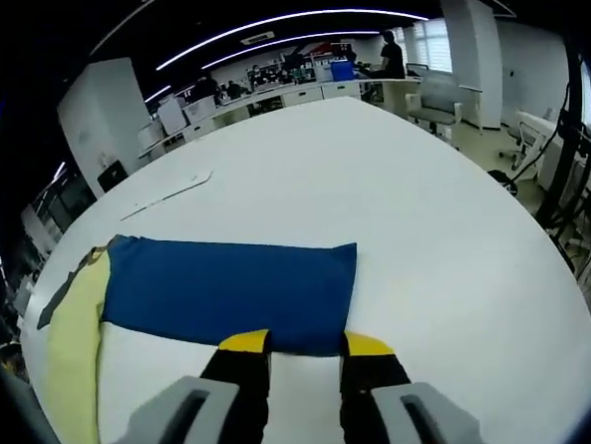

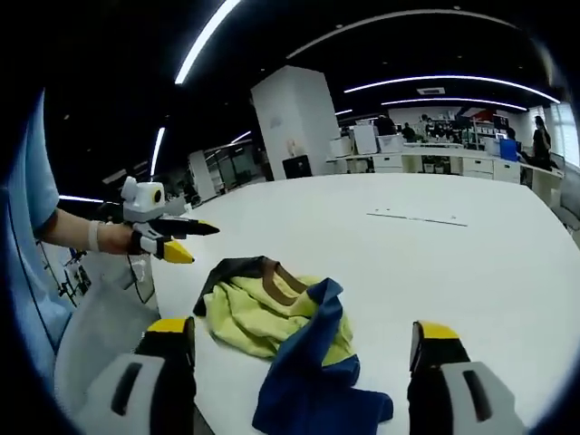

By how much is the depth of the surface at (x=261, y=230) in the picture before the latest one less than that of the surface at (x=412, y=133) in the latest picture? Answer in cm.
388.5
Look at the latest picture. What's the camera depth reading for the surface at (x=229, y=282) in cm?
30.1
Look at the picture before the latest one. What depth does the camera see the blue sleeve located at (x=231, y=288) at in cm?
18.2
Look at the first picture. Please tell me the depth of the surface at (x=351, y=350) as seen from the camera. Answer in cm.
8.3
